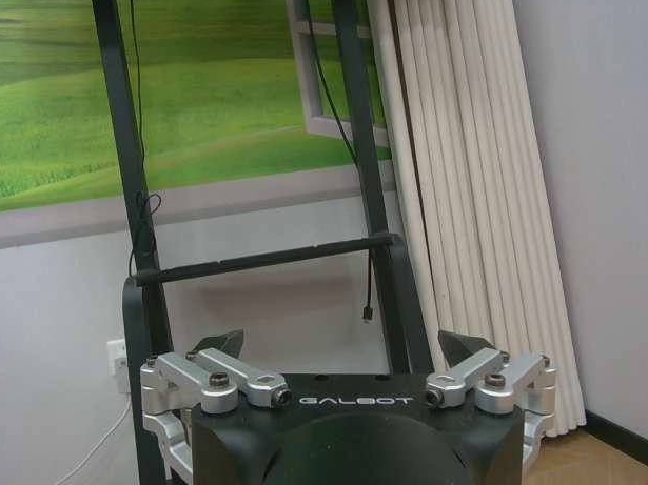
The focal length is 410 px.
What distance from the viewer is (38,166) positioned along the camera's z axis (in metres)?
0.947

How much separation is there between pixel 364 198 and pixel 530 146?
0.447 m

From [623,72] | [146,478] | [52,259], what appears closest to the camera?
[146,478]

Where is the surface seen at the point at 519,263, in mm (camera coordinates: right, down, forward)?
(479, 52, 1009)

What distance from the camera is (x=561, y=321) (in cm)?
102.8

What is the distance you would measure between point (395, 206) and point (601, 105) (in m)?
0.497

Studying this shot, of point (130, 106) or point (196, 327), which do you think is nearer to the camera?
point (130, 106)

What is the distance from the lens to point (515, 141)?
39.88 inches

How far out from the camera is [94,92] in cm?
96.9

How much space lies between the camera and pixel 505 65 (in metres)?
1.008

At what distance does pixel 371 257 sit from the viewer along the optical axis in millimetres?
970

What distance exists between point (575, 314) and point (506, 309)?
0.661 feet

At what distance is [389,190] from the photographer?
110.1cm

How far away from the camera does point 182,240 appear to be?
1.010 meters

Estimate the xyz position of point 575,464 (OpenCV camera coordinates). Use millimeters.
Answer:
(581, 513, 944)

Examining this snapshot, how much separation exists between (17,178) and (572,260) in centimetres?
134.2

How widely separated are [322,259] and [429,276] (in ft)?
0.890

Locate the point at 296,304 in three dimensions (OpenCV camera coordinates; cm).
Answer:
(-7.1, 16.0, 106.1)

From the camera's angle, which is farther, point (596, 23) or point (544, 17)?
point (544, 17)

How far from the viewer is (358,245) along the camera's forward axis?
770mm

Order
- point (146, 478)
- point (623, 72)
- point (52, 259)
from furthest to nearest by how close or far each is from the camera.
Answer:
point (52, 259) > point (623, 72) > point (146, 478)

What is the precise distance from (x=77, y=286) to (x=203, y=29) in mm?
697
